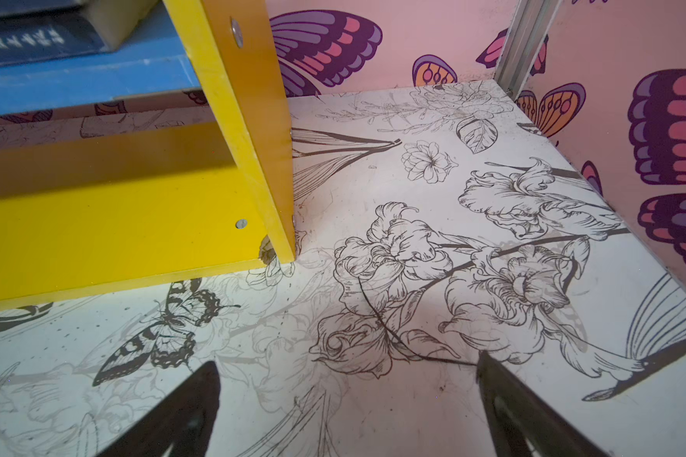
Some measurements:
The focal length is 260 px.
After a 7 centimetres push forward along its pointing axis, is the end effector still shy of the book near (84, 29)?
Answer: no
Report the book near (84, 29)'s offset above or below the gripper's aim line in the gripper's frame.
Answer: up by 10.5 centimetres
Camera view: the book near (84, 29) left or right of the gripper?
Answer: left
